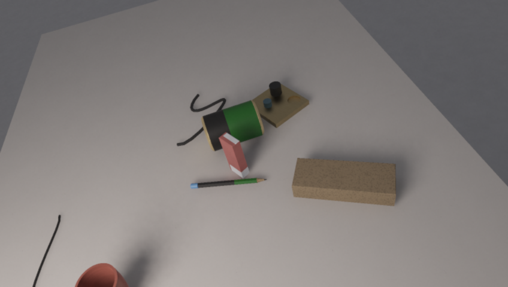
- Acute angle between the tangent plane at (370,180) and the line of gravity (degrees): 90°
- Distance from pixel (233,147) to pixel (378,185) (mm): 243 millimeters
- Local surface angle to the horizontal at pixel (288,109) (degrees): 0°
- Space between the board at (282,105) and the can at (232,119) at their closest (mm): 14 millimeters
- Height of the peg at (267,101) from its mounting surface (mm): 13 millimeters
